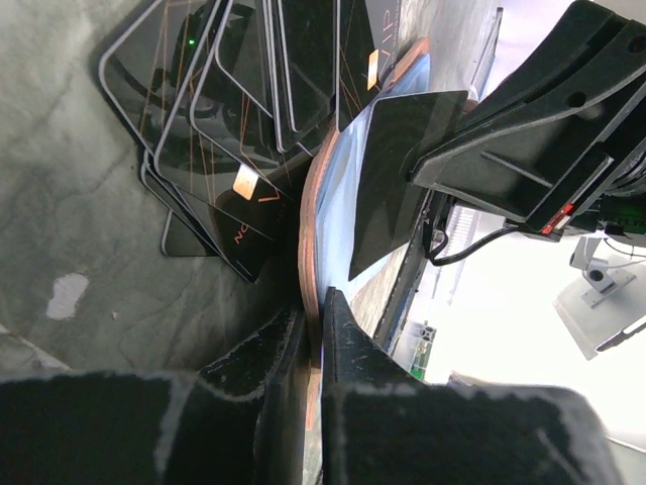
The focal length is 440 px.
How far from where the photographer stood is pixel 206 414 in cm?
4.0

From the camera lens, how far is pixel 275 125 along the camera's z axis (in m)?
0.100

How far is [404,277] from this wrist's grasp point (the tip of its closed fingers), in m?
0.250

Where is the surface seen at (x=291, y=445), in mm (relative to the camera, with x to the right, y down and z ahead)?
(-6, 38, 81)

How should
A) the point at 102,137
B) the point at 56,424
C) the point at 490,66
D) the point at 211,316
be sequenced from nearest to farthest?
the point at 56,424 → the point at 102,137 → the point at 211,316 → the point at 490,66

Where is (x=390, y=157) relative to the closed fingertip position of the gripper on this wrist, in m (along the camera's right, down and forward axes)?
(0.030, -0.054, 0.035)

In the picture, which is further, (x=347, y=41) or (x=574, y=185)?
(x=574, y=185)

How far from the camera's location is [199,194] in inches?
3.37

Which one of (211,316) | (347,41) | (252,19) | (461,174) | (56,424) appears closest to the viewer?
(56,424)

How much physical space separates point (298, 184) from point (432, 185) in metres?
0.098

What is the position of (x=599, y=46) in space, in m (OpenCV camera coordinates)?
(0.131, -0.093, 0.201)

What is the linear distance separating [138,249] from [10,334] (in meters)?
0.023

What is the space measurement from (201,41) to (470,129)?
151 millimetres

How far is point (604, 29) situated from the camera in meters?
0.198

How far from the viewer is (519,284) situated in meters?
1.551

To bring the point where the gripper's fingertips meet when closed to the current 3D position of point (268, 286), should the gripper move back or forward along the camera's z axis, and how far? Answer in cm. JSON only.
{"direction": "back", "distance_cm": 1.8}

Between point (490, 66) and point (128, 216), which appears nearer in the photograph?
point (128, 216)

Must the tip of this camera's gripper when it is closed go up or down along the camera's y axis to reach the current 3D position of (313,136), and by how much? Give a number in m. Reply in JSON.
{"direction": "up", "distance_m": 0.047}

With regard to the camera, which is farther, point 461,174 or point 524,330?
point 524,330

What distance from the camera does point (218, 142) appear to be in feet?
0.282

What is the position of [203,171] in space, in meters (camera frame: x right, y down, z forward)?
(-0.023, -0.014, 0.085)

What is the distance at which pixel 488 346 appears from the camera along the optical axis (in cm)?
197.3

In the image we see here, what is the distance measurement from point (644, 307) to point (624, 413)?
69.46 inches

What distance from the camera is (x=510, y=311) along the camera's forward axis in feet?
5.553

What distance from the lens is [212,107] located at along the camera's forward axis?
82 millimetres

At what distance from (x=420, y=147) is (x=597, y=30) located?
0.333ft

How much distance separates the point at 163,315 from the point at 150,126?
0.124 ft
